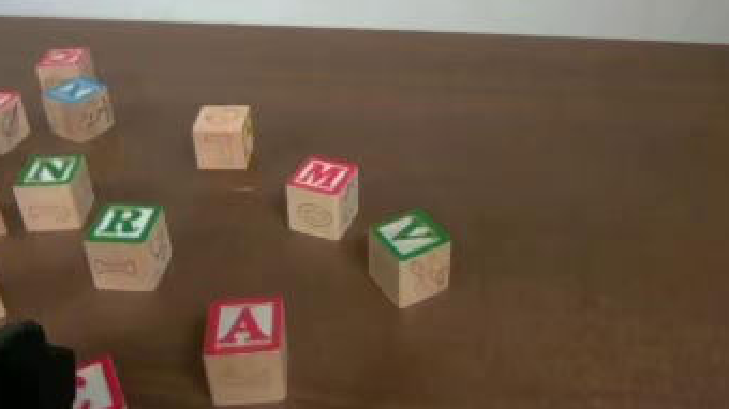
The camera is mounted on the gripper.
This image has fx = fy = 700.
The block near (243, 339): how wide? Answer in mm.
32
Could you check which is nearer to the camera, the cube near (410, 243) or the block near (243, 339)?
block
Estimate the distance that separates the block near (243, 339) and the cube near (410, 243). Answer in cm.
9.0
